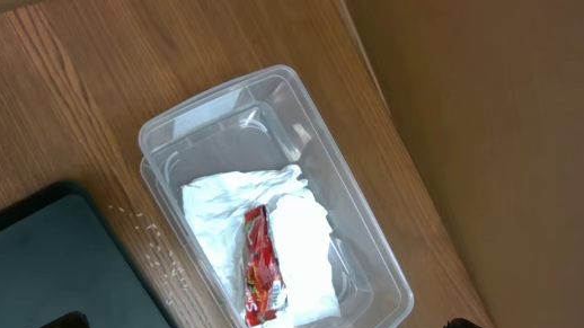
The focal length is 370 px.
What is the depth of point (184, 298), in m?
0.437
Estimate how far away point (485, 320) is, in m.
0.582
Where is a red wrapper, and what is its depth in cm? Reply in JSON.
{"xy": [265, 300], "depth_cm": 41.0}
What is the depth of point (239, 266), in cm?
42.5
